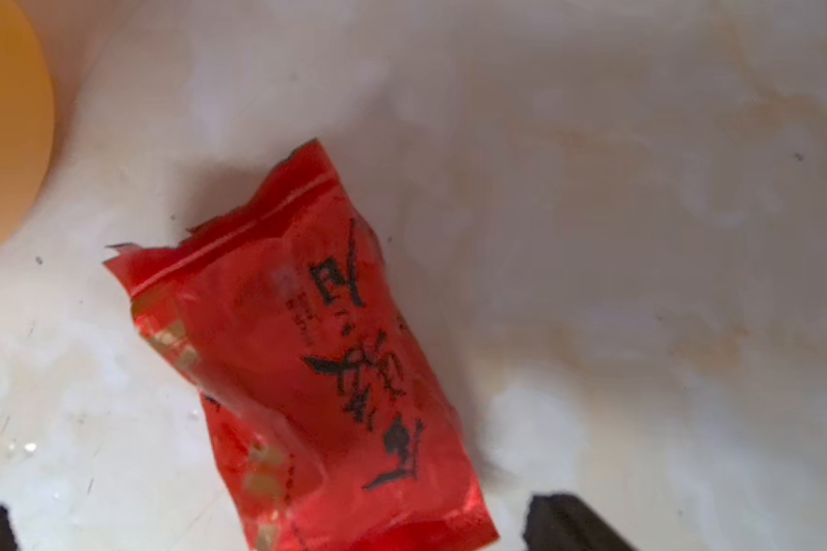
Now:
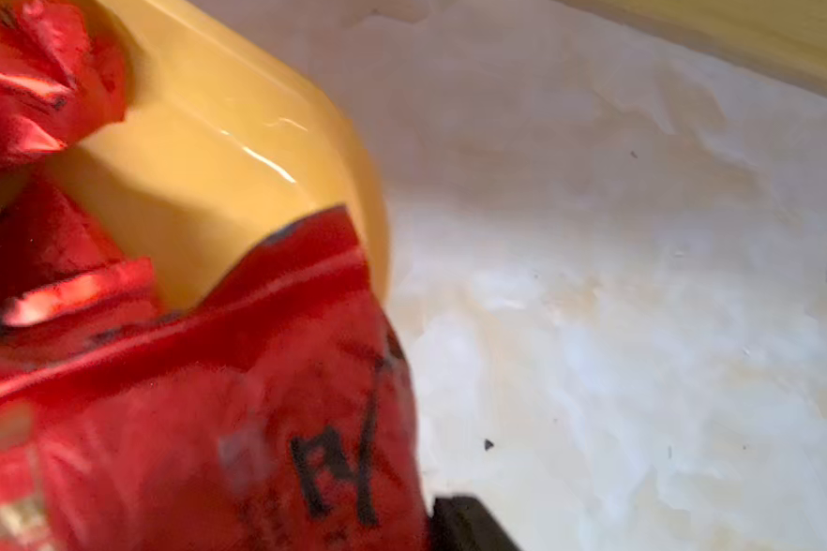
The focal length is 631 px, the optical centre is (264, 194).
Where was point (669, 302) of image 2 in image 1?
out of view
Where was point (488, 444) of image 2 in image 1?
hidden
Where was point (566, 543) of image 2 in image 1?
out of view
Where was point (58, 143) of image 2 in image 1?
moved
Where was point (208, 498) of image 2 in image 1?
moved
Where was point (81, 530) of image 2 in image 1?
moved
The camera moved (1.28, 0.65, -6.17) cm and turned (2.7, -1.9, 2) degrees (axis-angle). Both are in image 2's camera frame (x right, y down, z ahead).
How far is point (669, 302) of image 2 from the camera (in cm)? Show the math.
In image 1: out of view, so can't triangulate
Depth by eye ≈ 21.0 cm
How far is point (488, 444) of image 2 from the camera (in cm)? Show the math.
In image 1: hidden, so can't triangulate
Depth by eye ≈ 21.0 cm
